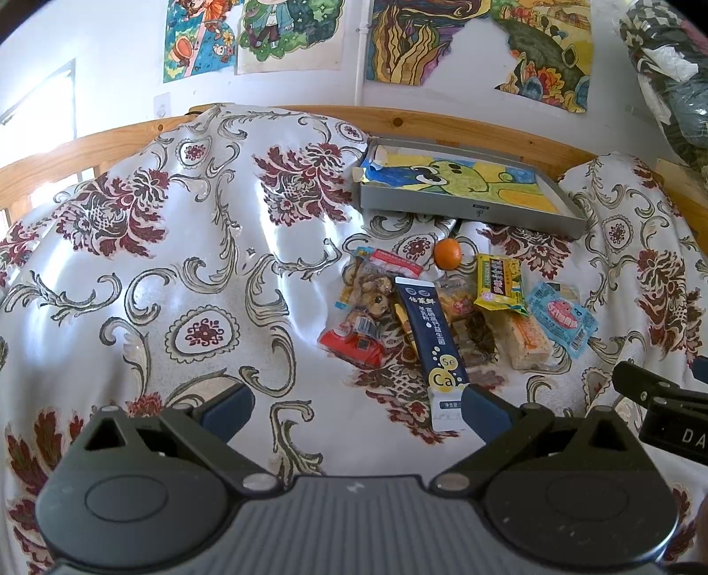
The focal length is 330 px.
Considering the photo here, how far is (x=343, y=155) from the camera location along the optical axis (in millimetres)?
483

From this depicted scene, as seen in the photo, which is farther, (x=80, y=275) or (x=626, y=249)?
(x=626, y=249)

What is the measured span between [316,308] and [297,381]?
9.9cm

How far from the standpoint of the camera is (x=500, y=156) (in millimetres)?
582

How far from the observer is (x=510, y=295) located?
1.008ft

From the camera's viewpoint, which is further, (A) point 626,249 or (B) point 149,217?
(A) point 626,249

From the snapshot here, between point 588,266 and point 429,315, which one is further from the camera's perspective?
point 588,266

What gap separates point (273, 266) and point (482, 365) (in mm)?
220

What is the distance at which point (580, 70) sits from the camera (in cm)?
46.9

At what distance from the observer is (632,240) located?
1.146 feet

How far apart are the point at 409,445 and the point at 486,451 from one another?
12.9 centimetres

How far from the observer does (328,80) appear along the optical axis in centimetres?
60.3

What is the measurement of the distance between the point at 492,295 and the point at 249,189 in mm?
307

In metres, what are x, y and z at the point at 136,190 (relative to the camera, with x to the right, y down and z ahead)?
(-0.275, -0.145, 0.322)

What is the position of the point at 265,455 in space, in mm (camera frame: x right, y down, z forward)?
(-54, 88, 174)

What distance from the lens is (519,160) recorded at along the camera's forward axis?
57.6 cm

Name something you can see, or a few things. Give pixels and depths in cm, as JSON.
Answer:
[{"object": "grey tray", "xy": [465, 207], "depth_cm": 41.4}, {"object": "floral bedspread", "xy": [212, 247], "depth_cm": 34.8}]

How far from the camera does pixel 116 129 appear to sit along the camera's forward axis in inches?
14.99
